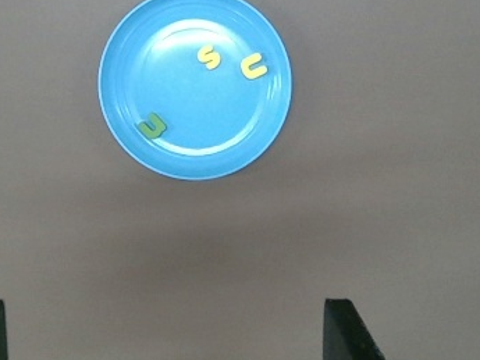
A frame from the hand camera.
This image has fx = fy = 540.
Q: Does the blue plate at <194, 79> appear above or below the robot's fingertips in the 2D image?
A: above
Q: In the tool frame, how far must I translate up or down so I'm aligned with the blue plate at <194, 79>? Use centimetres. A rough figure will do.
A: 6 centimetres up
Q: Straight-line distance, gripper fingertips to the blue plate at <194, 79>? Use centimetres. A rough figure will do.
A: roughly 42 centimetres
